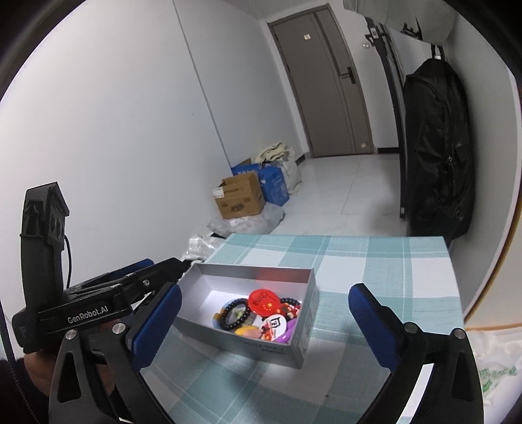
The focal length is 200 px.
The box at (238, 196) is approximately 11.3 in in width.
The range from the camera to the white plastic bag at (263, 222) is 46.8 in.
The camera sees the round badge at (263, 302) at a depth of 9.4 in.
